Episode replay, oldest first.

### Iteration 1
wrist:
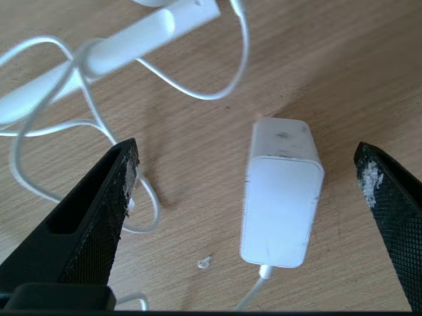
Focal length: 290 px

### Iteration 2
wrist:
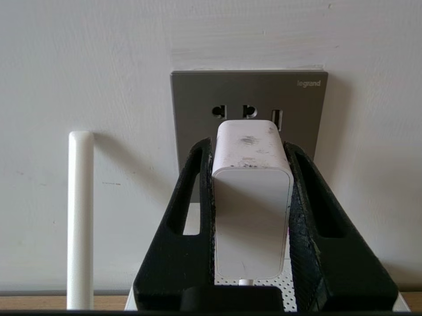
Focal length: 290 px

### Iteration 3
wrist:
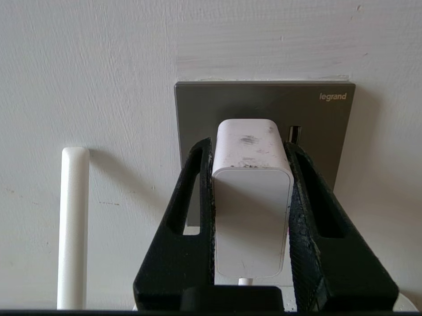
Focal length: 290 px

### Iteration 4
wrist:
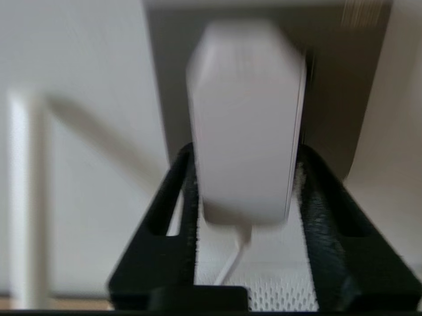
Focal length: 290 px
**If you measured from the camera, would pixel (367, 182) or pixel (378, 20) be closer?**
Closer: pixel (378, 20)

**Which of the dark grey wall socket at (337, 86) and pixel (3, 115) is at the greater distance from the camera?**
Pixel (3, 115), it's more distant.

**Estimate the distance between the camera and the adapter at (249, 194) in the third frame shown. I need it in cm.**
About 10.4 cm from the camera.

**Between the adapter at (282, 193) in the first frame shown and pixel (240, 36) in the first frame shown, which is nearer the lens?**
the adapter at (282, 193) in the first frame shown

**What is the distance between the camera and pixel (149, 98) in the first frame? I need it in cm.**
16.2 cm, roughly.

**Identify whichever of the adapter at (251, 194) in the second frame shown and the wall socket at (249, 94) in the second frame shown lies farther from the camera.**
Looks like the wall socket.

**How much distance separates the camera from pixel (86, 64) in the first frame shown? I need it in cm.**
Its depth is about 14.2 cm.

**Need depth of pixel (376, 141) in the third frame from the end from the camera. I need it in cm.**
Estimated at 17.5 cm.

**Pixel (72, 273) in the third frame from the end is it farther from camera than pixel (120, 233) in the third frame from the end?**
no

